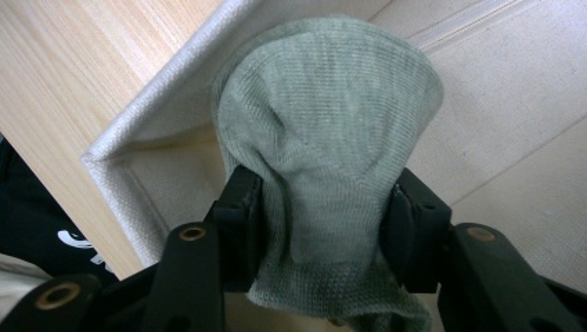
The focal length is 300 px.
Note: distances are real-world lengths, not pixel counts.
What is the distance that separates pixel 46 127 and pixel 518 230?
11.41 inches

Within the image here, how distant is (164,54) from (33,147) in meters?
0.12

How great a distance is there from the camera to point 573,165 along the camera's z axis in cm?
14.5

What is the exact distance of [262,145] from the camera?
0.277 ft

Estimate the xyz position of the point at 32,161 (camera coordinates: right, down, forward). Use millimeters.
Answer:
(-178, -3, 204)

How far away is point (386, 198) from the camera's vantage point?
3.37 inches

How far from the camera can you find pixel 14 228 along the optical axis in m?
0.31

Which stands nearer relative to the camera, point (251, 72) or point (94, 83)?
point (251, 72)

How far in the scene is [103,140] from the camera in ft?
0.23

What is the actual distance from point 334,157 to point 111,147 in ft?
0.18

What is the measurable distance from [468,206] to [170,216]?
0.465 feet

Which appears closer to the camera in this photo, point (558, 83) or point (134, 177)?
point (134, 177)

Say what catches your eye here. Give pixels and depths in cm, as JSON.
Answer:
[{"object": "white fabric bin", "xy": [148, 130], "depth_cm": 8.1}, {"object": "grey-green sock", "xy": [330, 130], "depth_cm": 8.0}]

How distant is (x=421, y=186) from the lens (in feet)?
0.28

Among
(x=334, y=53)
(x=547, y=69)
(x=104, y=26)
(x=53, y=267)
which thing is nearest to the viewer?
(x=334, y=53)

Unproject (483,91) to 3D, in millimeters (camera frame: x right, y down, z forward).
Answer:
(90, -35, 141)

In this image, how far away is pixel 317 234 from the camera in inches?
3.33

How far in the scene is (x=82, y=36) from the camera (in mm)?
185
